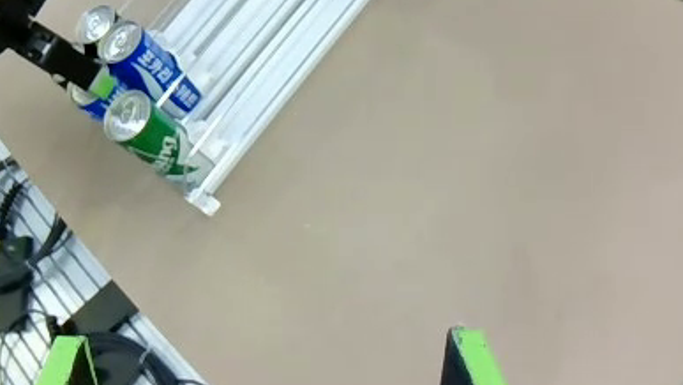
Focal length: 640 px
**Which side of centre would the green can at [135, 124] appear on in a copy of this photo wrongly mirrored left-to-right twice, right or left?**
left

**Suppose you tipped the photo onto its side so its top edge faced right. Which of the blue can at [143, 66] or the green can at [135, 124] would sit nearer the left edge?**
the green can

